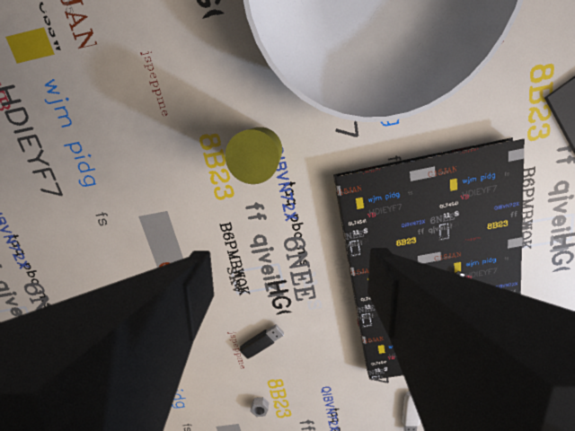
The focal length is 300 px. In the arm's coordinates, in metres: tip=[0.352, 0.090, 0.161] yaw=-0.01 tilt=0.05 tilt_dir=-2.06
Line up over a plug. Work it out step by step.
Plug: at (260, 341)
Spot straight below the gripper: (292, 192)
Gap right in the picture ≈ -0.031 m
Gap up in the picture ≈ -0.137 m
Picture right, in the arm's axes = (cos(yaw), sin(yaw)) = (cos(-0.01), sin(-0.01)) = (1.000, -0.010)
Picture up, in the arm's axes = (-sin(yaw), cos(yaw)) = (0.010, 1.000)
Move = gap right × picture right + gap up × picture up = -0.031 × (1.000, -0.010) + (-0.137) × (0.010, 1.000) = (-0.032, -0.137) m
Goal = tip + move = (0.352, 0.090) + (-0.032, -0.137) = (0.320, -0.047) m
Length of the move = √((-0.032)² + (-0.137)²) = 0.141 m
Lined up before moving (within 0.02 m)? 0.141 ≥ 0.02, so no
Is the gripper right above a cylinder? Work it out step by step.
Cylinder: at (253, 154)
Spot straight below the gripper: (292, 192)
Gap right in the picture ≈ -0.022 m
Gap up in the picture ≈ 0.037 m
Picture right, in the arm's axes = (cos(yaw), sin(yaw)) = (cos(-0.01), sin(-0.01)) = (1.000, -0.010)
Picture up, in the arm's axes = (-sin(yaw), cos(yaw)) = (0.010, 1.000)
Move = gap right × picture right + gap up × picture up = -0.022 × (1.000, -0.010) + 0.037 × (0.010, 1.000) = (-0.022, 0.037) m
Goal = tip + move = (0.352, 0.090) + (-0.022, 0.037) = (0.330, 0.127) m
Length of the move = √((-0.022)² + 0.037²) = 0.043 m
Lined up (within 0.02 m)? 0.043 ≥ 0.02, so no
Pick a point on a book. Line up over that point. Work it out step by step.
Book: at (433, 224)
Spot straight below the gripper: (292, 192)
Gap right in the picture ≈ 0.108 m
Gap up in the picture ≈ -0.023 m
Picture right, in the arm's axes = (cos(yaw), sin(yaw)) = (cos(-0.01), sin(-0.01)) = (1.000, -0.010)
Picture up, in the arm's axes = (-sin(yaw), cos(yaw)) = (0.010, 1.000)
Move = gap right × picture right + gap up × picture up = 0.108 × (1.000, -0.010) + (-0.023) × (0.010, 1.000) = (0.108, -0.024) m
Goal = tip + move = (0.352, 0.090) + (0.108, -0.024) = (0.460, 0.066) m
Length of the move = √(0.108² + (-0.024)²) = 0.111 m
Lined up before moving (within 0.02 m)? 0.111 ≥ 0.02, so no
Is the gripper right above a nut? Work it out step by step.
Nut: at (260, 407)
Spot straight below the gripper: (292, 192)
Gap right in the picture ≈ -0.036 m
Gap up in the picture ≈ -0.227 m
Picture right, in the arm's axes = (cos(yaw), sin(yaw)) = (cos(-0.01), sin(-0.01)) = (1.000, -0.010)
Picture up, in the arm's axes = (-sin(yaw), cos(yaw)) = (0.010, 1.000)
Move = gap right × picture right + gap up × picture up = -0.036 × (1.000, -0.010) + (-0.227) × (0.010, 1.000) = (-0.038, -0.227) m
Goal = tip + move = (0.352, 0.090) + (-0.038, -0.227) = (0.314, -0.137) m
Length of the move = √((-0.038)² + (-0.227)²) = 0.230 m
Lined up (within 0.02 m)? 0.230 ≥ 0.02, so no
